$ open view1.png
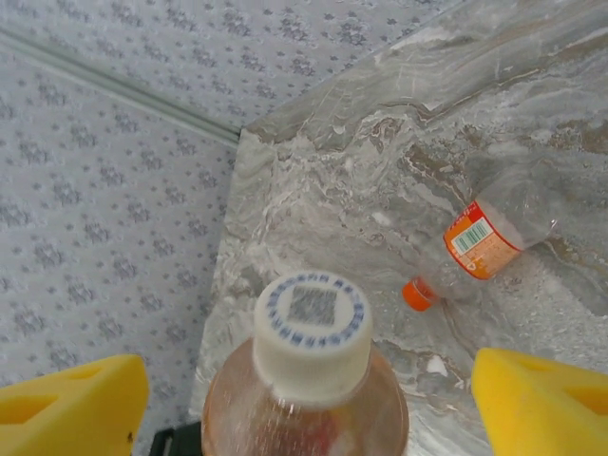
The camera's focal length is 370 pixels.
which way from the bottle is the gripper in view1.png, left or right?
Left.
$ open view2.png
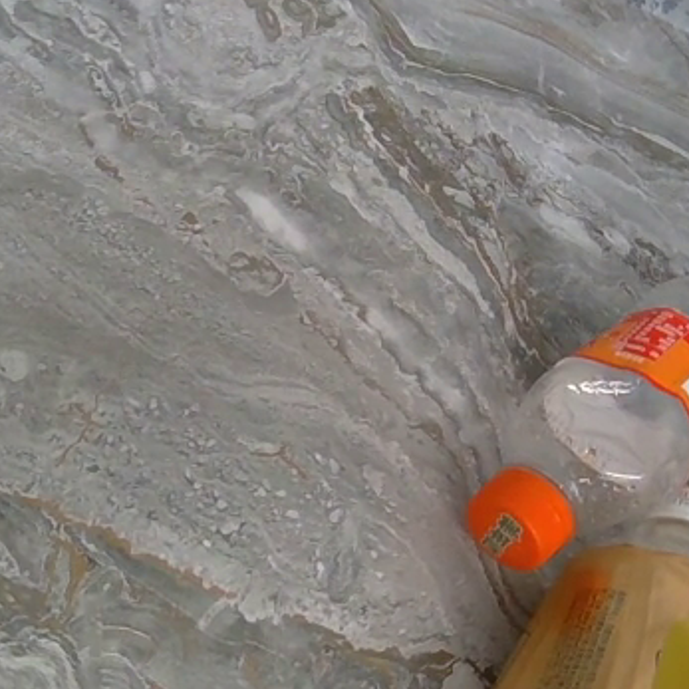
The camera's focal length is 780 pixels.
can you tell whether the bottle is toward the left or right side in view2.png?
Right.
